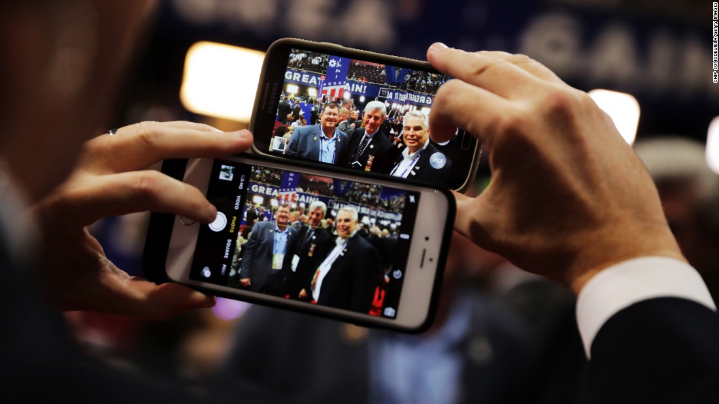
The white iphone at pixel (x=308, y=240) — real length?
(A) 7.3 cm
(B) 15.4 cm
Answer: B
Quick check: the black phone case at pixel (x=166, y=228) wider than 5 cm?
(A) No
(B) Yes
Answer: B
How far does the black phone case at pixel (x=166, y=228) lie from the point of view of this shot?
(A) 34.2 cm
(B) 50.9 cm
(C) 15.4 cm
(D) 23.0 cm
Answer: B
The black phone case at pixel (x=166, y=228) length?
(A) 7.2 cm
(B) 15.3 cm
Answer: B
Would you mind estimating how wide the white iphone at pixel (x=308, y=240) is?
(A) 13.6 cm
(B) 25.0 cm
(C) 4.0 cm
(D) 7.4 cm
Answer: D
